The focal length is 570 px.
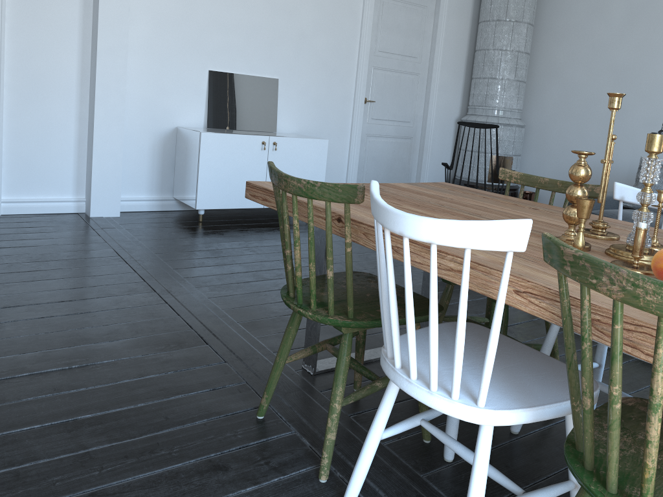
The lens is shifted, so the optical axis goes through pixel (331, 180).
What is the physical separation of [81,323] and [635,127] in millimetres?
5291

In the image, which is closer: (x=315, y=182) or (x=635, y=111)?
(x=315, y=182)

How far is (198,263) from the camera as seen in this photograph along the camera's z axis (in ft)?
11.4

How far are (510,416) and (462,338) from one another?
0.19 m

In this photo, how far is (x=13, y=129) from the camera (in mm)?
4199

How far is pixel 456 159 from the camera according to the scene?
22.6ft

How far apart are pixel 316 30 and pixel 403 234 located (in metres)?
4.65

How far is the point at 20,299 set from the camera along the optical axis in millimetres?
2635

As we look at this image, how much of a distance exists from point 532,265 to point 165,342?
165cm

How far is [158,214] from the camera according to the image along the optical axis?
4.76 metres

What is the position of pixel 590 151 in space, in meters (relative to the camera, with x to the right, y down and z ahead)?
(2.73, -0.31, 6.00)

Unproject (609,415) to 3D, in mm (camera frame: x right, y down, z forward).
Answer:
(430, 363, 882)

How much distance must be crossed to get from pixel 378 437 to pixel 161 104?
3.92 m

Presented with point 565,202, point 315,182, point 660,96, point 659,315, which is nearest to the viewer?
point 659,315

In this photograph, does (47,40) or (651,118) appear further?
(651,118)

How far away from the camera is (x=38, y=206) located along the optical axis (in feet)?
14.3

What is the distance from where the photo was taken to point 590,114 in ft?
19.7

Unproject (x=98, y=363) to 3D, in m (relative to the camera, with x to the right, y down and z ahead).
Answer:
(-0.86, 0.67, 2.10)

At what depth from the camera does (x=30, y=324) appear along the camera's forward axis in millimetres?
2374

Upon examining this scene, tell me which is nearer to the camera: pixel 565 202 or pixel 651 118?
pixel 565 202

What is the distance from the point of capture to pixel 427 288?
2.50 metres

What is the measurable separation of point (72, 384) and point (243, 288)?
4.02 feet

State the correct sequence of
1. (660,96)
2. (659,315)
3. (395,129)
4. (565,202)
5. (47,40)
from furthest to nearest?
(395,129) > (660,96) > (47,40) > (565,202) > (659,315)
